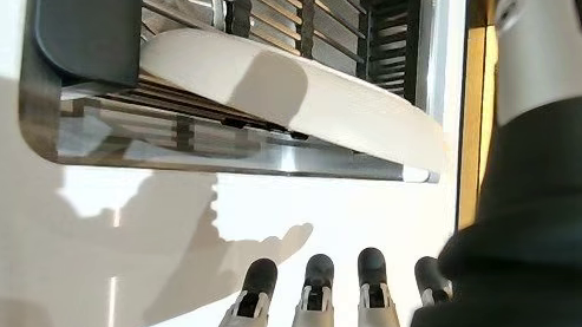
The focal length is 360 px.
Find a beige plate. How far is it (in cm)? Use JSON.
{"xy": [270, 84], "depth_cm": 13.6}
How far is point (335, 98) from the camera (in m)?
0.138
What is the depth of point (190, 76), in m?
0.138
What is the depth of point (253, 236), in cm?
19.7
